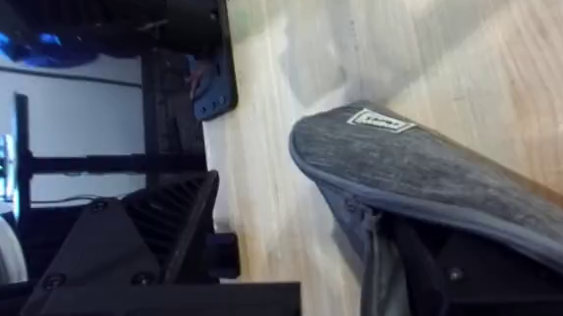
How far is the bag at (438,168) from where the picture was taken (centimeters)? 17.9
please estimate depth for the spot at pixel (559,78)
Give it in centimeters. 18.4
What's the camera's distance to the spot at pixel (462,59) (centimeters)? 21.9
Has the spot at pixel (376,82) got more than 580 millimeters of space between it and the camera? No
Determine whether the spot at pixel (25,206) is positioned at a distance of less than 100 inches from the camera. Yes
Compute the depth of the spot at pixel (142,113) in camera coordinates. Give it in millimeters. 2426
